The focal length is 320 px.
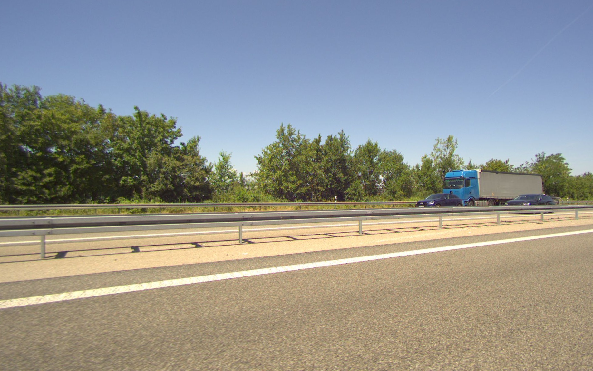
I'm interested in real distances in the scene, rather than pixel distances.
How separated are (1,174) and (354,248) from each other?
25772 mm

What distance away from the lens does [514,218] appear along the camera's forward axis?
592 inches

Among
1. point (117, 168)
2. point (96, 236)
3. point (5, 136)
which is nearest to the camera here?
point (96, 236)

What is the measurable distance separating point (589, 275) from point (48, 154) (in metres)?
29.7

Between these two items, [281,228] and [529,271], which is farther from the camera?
[281,228]

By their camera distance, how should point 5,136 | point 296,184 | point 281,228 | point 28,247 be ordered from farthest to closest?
point 296,184
point 5,136
point 281,228
point 28,247

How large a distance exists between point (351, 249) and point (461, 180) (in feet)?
106

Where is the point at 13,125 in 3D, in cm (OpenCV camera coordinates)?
(-1901, -384, 2179)

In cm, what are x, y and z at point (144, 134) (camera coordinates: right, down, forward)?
(-1312, -427, 2768)

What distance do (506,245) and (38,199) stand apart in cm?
2751

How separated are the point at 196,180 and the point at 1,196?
13.0m

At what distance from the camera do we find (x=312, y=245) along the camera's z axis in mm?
7514

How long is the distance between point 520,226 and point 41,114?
29.3 metres

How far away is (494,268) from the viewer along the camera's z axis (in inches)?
228

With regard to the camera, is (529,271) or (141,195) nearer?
(529,271)

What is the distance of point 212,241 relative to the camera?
775 cm

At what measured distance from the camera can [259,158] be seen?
37.5 m

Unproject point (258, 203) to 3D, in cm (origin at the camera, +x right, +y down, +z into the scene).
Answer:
(-354, 164, 2988)

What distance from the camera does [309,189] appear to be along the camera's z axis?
3734 cm

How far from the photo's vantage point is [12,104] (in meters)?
22.9

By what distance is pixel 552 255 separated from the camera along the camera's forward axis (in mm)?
6808

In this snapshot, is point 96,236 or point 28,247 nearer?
point 28,247

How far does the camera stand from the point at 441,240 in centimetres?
841
